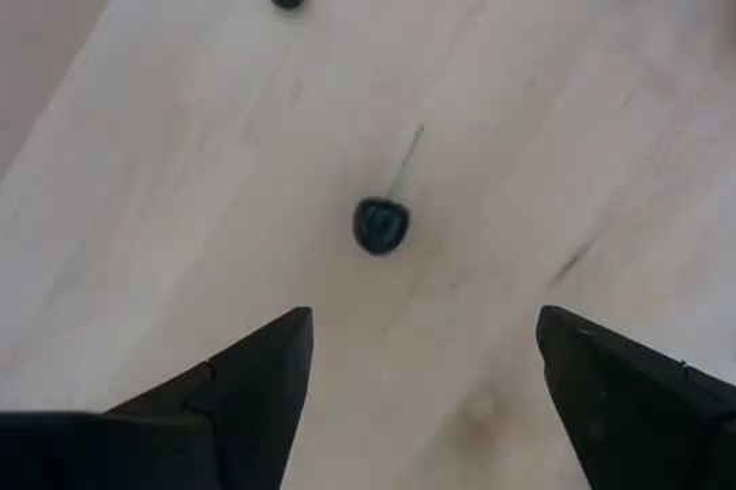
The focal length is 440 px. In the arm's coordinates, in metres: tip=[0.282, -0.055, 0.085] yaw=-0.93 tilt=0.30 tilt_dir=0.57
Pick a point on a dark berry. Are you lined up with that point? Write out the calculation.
Dark berry: at (382, 225)
Going straight down, the gripper lands at: (391, 282)
Offset right in the picture ≈ -0.004 m
Offset up in the picture ≈ 0.027 m
Picture right, in the arm's axes = (cos(yaw), sin(yaw)) = (cos(-0.93), sin(-0.93)) = (0.598, -0.802)
Picture up, in the arm's axes = (-sin(yaw), cos(yaw)) = (0.802, 0.598)
Move = offset right × picture right + offset up × picture up = -0.004 × (0.598, -0.802) + 0.027 × (0.802, 0.598) = (0.019, 0.019) m
Target = tip + move = (0.282, -0.055) + (0.019, 0.019) = (0.301, -0.036) m
Length of the move = √(0.019² + 0.019²) = 0.027 m
Lined up (within 0.02 m)? 0.027 ≥ 0.02, so no
